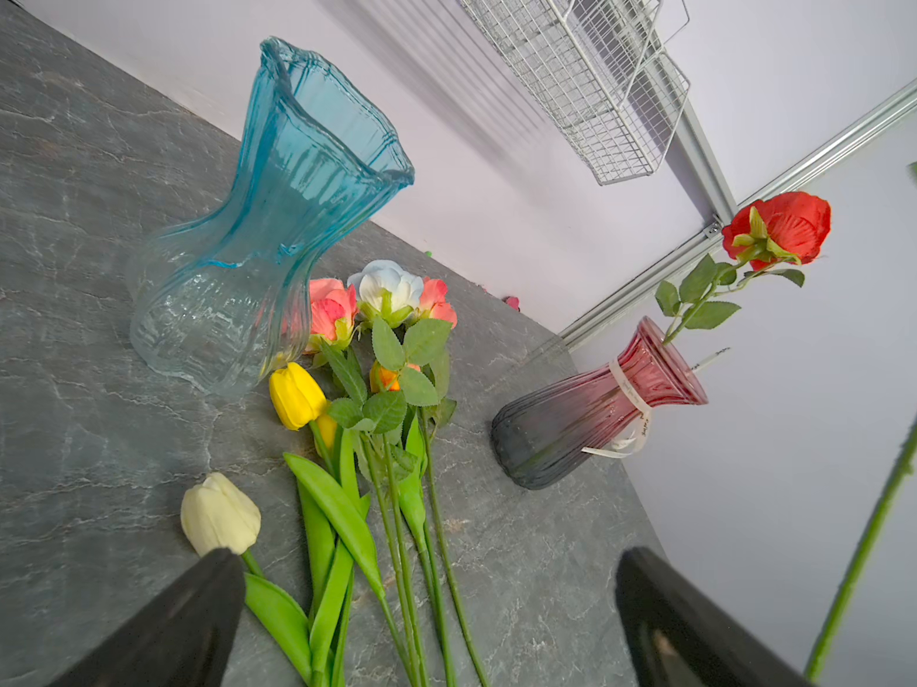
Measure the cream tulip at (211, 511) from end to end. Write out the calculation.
Real size ~ 4.3 cm
Edge pixels: (192, 487), (244, 551)
Size in the image = sqrt((244 - 192)**2 + (551 - 487)**2) = 82 px
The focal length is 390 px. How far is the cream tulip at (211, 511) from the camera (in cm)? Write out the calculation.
Depth = focal length * real size / size in the image = 390 * 4.3 / 82 = 20.5 cm
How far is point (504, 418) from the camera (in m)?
0.488
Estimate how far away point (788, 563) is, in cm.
58.8
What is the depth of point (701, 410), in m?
0.717
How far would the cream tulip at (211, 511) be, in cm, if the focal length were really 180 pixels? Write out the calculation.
Depth = focal length * real size / size in the image = 180 * 4.3 / 82 = 9.4 cm
